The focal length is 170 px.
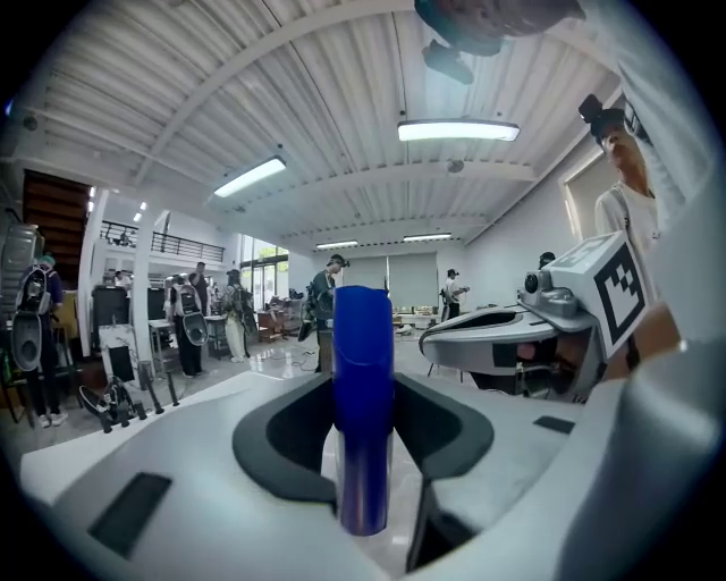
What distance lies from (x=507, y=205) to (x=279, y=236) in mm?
5552

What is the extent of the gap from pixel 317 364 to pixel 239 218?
11.116 ft

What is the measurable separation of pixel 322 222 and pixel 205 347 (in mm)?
3696

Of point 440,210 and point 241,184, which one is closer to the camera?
point 241,184

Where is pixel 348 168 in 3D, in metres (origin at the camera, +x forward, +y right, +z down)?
(2.095, -0.161, -1.726)

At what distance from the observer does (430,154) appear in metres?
1.797

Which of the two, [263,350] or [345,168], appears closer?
[345,168]

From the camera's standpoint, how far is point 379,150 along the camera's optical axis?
1.766 meters

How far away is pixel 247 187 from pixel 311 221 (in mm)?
1756

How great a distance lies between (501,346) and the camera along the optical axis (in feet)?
0.334

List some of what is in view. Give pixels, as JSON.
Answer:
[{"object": "bottle", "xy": [364, 386]}]

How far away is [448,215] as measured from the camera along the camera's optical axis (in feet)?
11.906

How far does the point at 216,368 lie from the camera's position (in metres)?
2.187

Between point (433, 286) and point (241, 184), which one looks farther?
point (433, 286)

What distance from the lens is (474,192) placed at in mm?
2550

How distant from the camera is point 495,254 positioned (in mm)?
3483

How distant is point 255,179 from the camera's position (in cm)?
165.7

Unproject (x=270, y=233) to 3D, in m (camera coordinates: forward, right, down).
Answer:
(4.182, -2.417, -1.577)
